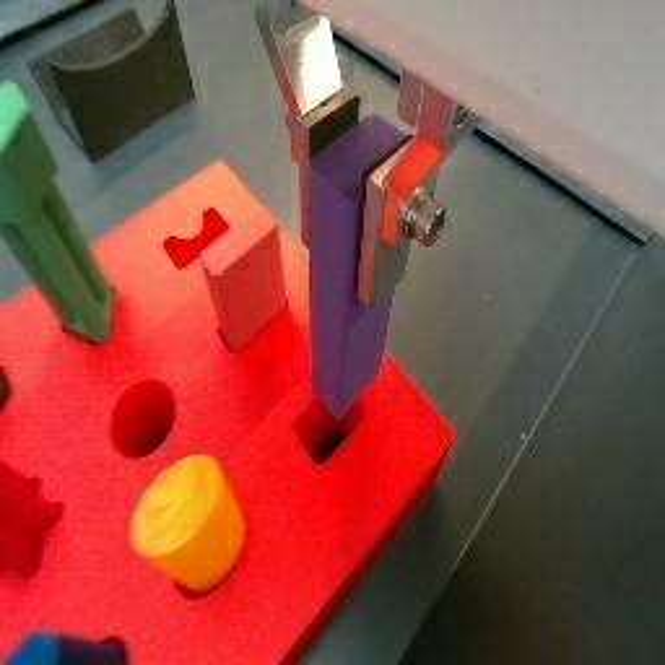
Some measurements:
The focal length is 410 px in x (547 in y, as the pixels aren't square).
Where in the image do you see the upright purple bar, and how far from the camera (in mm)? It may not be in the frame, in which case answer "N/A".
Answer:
column 349, row 274, 135 millimeters
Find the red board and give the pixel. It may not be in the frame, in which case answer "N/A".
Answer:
column 248, row 455
